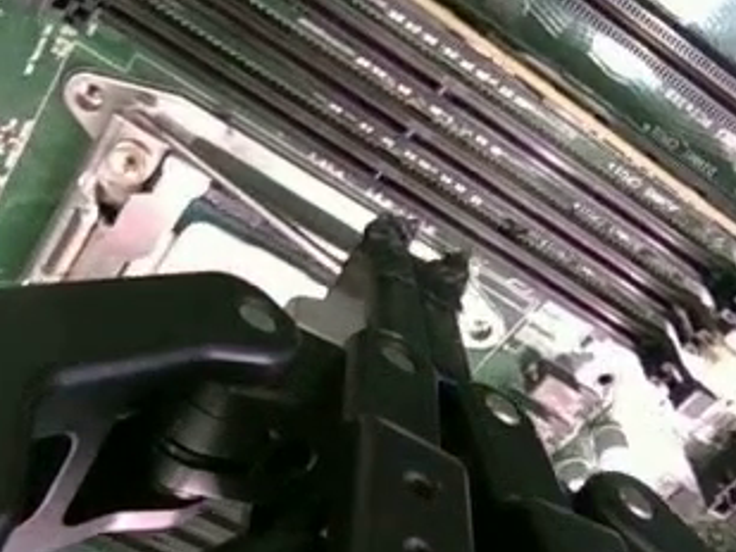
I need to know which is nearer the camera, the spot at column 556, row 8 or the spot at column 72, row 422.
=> The spot at column 72, row 422.
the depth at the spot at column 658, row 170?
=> 7.0 inches.
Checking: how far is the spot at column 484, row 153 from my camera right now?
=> 7.3 inches.
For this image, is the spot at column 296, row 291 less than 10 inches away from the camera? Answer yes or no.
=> Yes.
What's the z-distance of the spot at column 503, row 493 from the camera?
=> 4.1 inches.
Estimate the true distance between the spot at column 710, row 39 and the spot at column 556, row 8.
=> 1.1 inches.
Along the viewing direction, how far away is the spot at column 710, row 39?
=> 6.9 inches.
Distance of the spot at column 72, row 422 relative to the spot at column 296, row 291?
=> 4.1 inches.
